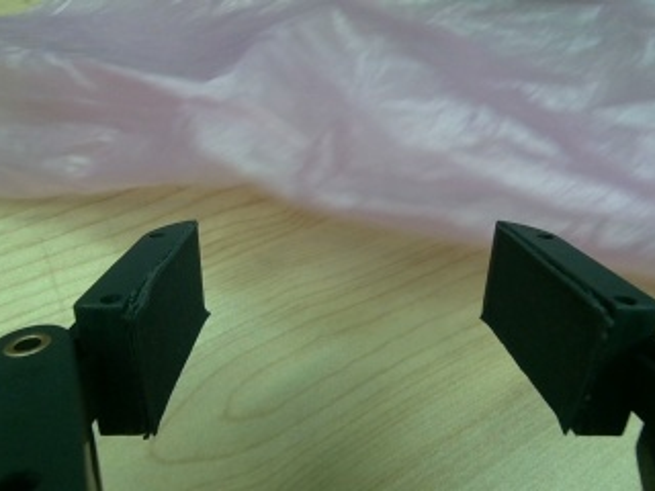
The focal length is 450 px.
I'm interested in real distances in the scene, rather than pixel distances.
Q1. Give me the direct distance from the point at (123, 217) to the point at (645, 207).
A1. It's about 7.5 in.

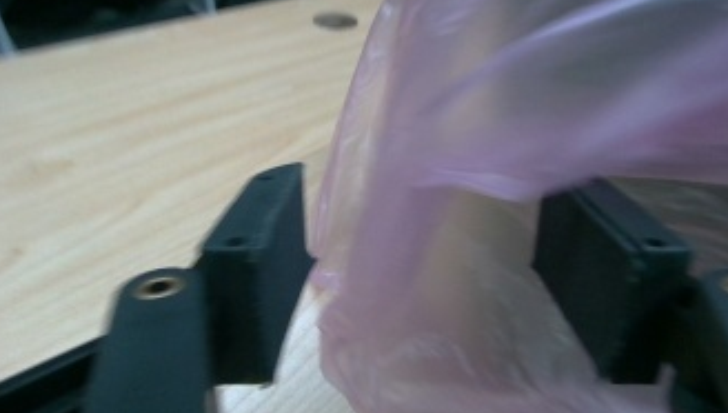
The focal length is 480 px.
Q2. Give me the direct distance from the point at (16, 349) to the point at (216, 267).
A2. It's about 7.9 in.

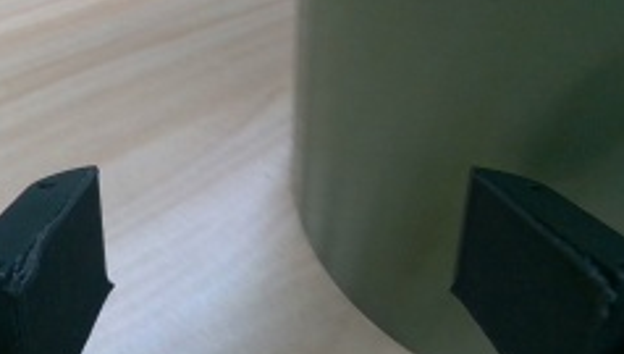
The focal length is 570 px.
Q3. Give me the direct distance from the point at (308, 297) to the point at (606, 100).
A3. It's about 3.9 in.

